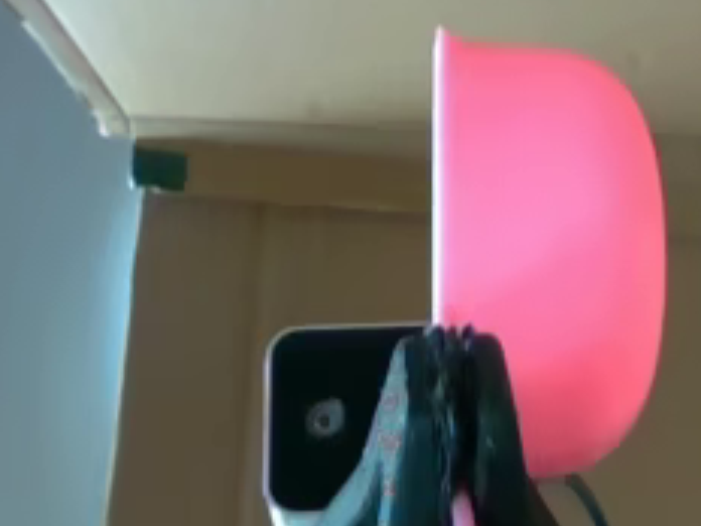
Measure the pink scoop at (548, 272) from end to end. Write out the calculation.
Real span ≈ 6.8 cm
Endpoints: (548, 49), (548, 476)
Span in pixels = 476 − 49 = 427 px
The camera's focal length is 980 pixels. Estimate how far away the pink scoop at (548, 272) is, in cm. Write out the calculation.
Depth = focal length × real span ÷ span in pixels = 980 × 6.8 ÷ 427 = 15.6 cm
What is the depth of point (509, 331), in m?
0.14
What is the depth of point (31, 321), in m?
2.19
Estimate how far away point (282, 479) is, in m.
0.20
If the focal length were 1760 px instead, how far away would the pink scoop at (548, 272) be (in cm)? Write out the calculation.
Depth = focal length × real span ÷ span in pixels = 1760 × 6.8 ÷ 427 = 28.0 cm
